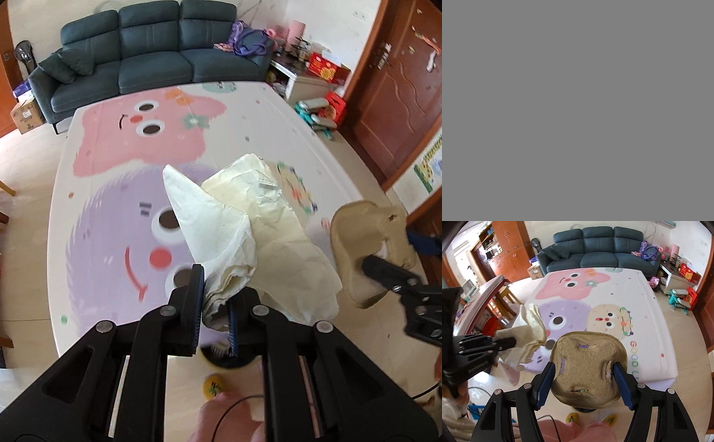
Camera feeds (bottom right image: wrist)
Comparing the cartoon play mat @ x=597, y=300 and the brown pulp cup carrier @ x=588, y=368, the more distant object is the cartoon play mat.
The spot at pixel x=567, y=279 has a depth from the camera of 581 millimeters.
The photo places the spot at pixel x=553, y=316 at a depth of 416 millimeters.
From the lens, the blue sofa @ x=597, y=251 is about 1753 millimeters away.
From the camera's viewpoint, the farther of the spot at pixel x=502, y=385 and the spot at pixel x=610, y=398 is the spot at pixel x=502, y=385.
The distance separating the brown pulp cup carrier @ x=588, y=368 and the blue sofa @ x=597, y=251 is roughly 2373 millimeters.
